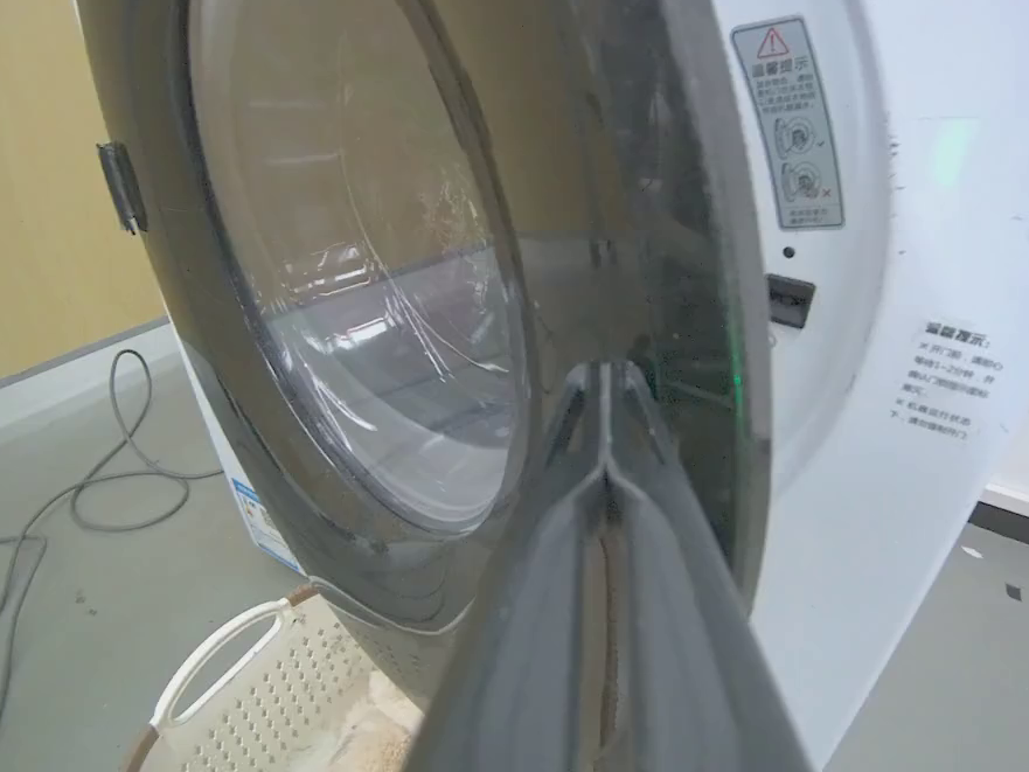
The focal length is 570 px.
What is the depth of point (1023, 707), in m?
0.581
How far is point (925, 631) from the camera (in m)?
0.655
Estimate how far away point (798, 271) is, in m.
0.248
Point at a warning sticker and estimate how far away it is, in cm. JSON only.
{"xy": [788, 123], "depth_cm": 22.3}
